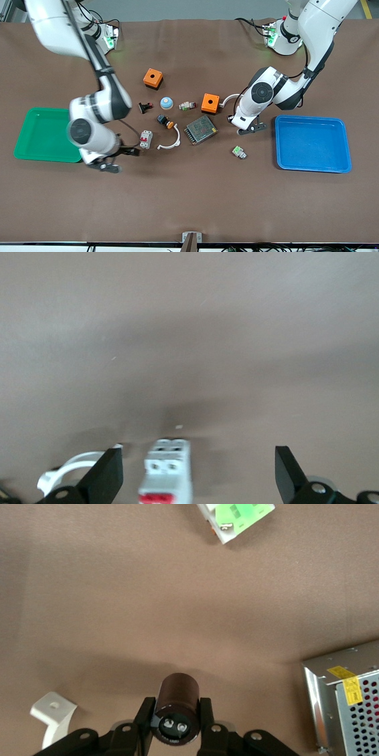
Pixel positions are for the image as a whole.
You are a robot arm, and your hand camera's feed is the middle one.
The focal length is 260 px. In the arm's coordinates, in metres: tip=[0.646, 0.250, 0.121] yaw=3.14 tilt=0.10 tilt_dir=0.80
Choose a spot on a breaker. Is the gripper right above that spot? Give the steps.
Breaker: pixel (166, 480)
Spot straight below the gripper: (213, 390)
Offset right in the picture: about -0.044 m
Offset up in the picture: about -0.079 m
Picture right, in the arm's axes = (cos(yaw), sin(yaw)) = (cos(3.14), sin(3.14)) = (-1.000, 0.002)
Picture up, in the arm's axes = (-sin(yaw), cos(yaw)) = (-0.002, -1.000)
Move = offset right * picture right + offset up * picture up = -0.044 * (-1.000, 0.002) + (-0.079) * (-0.002, -1.000) = (0.044, 0.079) m
Target = tip + move = (0.646, 0.250) + (0.044, 0.079) = (0.690, 0.329) m
Distance to move = sqrt(0.044^2 + 0.079^2) = 0.090 m
Lined up (within 0.02 m)? 0.090 >= 0.02, so no
